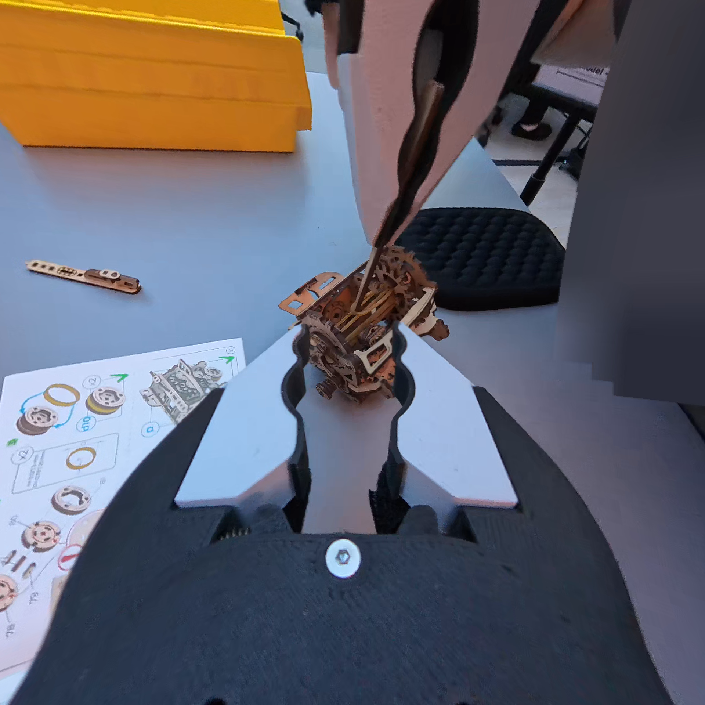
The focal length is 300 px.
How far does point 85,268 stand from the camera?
9.19 inches

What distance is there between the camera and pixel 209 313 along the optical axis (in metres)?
0.231

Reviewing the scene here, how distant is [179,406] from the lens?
0.630ft

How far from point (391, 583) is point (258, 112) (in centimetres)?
39.9

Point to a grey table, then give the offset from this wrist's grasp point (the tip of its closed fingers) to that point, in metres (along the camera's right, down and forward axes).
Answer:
(190, 228), offset (-0.148, -0.099, 0.118)

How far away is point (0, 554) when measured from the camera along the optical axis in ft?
0.470

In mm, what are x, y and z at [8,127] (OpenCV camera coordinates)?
(-317, -207, 272)

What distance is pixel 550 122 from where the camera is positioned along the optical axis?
89.00 inches

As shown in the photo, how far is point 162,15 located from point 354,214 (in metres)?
0.351

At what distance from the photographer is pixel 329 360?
0.172 meters

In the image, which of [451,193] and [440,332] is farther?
[451,193]

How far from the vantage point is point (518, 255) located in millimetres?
293

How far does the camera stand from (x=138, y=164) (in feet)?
0.993

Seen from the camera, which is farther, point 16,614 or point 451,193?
point 451,193

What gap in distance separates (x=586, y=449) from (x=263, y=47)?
42.7cm

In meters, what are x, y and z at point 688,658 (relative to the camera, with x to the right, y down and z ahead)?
(0.189, 0.172, 0.167)

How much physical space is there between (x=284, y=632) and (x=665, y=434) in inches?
12.90

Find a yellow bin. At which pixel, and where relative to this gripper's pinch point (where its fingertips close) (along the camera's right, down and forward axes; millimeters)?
(152,76), offset (-176, -231, 110)

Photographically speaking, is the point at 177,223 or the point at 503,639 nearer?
the point at 503,639
